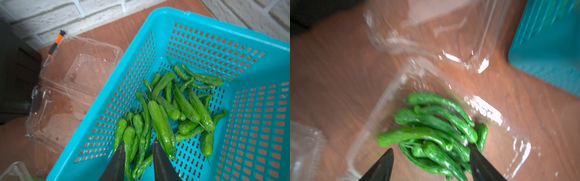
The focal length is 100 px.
Query: Camera-to-empty container @ column 78, row 70 range?
A. 135 mm
B. 642 mm
C. 295 mm
Result: C
Query: How big is the depth gap between the spot at pixel column 158, row 99 and the spot at pixel column 104, row 137?
A. 10 mm
B. 57 mm
C. 18 mm
D. 32 mm
Result: D
Query: How far off is the teal basket @ column 204, row 23 from whoever took this picture?
A. 366 mm
B. 44 mm
C. 181 mm
D. 89 mm
Result: C
Query: Which is closer: the spot at pixel column 88, row 14, the spot at pixel column 72, row 119?
A. the spot at pixel column 72, row 119
B. the spot at pixel column 88, row 14
Result: A
Query: What distance separates the spot at pixel column 222, row 150 from the camera?
A. 383 mm
B. 196 mm
Result: B
